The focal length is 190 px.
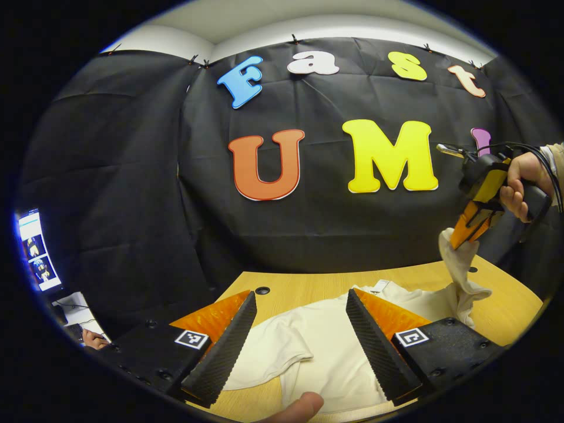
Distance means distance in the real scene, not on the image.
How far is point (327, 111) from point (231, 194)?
525 mm

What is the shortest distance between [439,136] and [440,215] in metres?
0.352

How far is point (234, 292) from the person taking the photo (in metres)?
0.599

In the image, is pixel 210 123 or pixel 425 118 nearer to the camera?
pixel 425 118

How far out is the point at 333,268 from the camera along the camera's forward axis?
66.1cm

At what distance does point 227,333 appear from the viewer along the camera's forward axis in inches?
3.09

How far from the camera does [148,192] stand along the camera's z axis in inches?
25.45

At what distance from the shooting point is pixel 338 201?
2.038 feet

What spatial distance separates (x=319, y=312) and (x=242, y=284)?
338 mm

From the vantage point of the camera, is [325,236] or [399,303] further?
[325,236]

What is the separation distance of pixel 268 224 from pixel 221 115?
1.963 feet

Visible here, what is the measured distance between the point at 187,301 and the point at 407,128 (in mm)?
1299

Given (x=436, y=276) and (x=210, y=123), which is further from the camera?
(x=210, y=123)

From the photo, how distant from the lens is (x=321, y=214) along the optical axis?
0.649 meters

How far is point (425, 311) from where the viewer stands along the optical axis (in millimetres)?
312

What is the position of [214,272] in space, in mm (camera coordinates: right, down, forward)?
(-343, 336, 846)

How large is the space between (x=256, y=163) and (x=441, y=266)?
2.955 feet

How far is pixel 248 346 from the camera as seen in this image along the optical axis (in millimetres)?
322

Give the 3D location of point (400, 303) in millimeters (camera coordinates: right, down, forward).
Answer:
(314, 286, 378)

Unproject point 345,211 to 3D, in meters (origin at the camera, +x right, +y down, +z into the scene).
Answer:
(0.219, -0.002, 0.619)

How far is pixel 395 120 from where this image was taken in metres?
0.525
